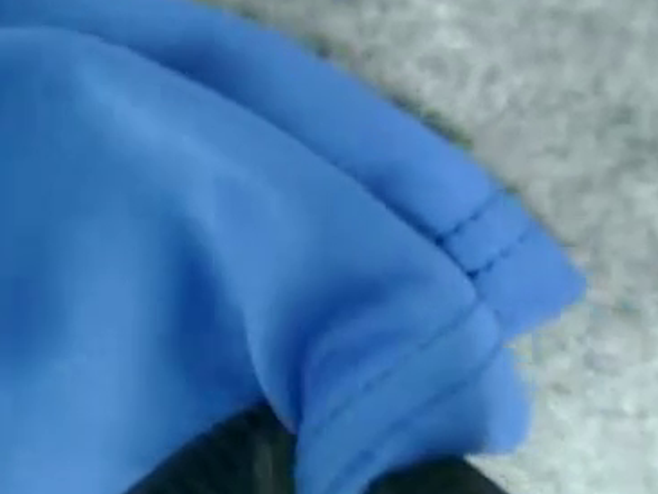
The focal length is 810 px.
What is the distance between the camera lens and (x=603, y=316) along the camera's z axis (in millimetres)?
112

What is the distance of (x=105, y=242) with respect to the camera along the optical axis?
112 mm

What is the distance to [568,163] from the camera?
0.338 ft

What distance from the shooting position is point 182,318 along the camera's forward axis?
0.116 metres

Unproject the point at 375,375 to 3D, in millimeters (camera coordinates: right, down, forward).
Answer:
(6, 17, 109)

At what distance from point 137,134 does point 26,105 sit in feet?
0.047

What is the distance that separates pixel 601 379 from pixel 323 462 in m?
0.042

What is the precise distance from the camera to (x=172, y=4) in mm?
97

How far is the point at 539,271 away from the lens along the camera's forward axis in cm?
10.4

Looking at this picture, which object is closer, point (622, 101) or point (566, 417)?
point (622, 101)

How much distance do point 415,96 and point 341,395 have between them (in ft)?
0.135

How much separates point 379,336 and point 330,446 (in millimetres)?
18

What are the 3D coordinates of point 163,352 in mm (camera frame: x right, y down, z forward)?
(-24, 15, 118)

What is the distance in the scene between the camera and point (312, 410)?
0.370ft

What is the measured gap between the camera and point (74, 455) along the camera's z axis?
0.126 metres

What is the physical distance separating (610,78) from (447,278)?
0.102 feet

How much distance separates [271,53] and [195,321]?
4.0 cm

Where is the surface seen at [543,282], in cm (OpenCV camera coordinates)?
(2.8, 0.5, 10.5)

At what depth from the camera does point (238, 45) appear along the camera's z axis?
0.098m
